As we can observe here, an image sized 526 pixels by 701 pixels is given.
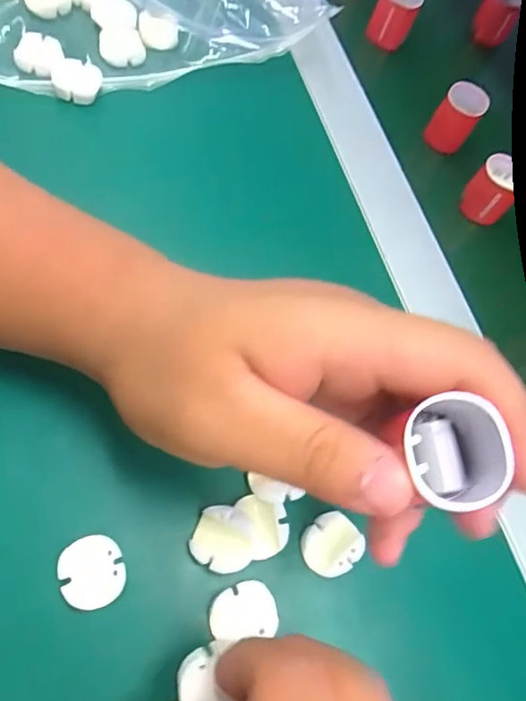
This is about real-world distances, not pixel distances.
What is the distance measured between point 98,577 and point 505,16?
0.48 m

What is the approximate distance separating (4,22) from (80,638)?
13.98 inches

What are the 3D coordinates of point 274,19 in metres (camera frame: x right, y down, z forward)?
(0.007, -0.222, 0.363)

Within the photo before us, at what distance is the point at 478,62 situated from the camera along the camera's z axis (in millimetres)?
470

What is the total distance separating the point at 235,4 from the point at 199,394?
31.5 cm

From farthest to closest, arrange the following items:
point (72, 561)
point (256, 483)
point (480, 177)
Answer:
point (480, 177) → point (256, 483) → point (72, 561)

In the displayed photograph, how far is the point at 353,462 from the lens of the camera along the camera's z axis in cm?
14.7

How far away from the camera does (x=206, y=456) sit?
15.8 cm

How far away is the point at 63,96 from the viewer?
32.1cm

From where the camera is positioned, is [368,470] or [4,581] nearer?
[368,470]

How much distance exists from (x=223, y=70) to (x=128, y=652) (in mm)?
329

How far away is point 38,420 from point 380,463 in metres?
0.16

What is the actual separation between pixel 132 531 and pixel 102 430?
4.6 cm

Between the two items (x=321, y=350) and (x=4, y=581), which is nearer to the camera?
(x=321, y=350)

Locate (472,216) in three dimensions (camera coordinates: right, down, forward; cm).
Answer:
(13.9, -8.9, 35.9)

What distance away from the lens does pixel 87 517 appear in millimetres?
239

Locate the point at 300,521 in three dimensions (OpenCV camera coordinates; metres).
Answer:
(0.017, 0.078, 0.246)

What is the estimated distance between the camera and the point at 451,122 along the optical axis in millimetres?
367

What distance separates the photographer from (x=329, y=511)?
0.25 meters

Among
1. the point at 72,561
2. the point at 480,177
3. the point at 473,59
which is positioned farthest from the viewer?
the point at 473,59

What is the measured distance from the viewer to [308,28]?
1.128 ft

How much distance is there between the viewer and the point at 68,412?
0.792 feet

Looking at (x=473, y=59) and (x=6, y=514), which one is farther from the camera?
(x=473, y=59)
